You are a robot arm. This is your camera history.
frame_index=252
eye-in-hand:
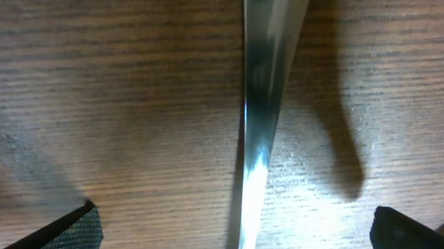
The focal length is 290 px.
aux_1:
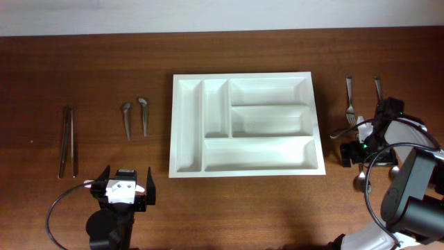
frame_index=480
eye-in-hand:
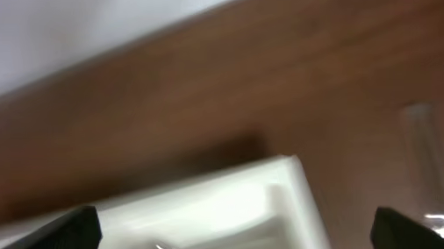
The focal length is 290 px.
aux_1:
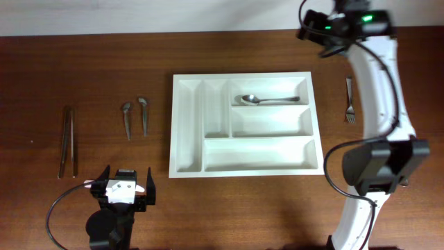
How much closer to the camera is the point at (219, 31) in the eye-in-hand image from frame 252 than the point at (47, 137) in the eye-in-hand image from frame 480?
33.2 cm
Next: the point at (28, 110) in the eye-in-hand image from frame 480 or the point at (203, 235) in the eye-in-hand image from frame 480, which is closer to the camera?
the point at (203, 235) in the eye-in-hand image from frame 480
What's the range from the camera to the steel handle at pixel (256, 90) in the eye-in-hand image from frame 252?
7.8 cm
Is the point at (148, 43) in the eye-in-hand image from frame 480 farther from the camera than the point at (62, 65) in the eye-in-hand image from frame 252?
yes
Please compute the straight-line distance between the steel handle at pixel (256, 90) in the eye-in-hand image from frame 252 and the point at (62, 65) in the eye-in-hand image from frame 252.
5.0 cm
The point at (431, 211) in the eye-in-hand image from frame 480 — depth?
29.6 cm
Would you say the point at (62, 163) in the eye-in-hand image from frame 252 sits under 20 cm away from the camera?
yes
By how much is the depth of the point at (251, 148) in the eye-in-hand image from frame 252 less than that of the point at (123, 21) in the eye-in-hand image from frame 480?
28.3 cm
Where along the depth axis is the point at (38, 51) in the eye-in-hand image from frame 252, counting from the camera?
7.0 cm
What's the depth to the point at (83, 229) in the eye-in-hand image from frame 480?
8.8 cm
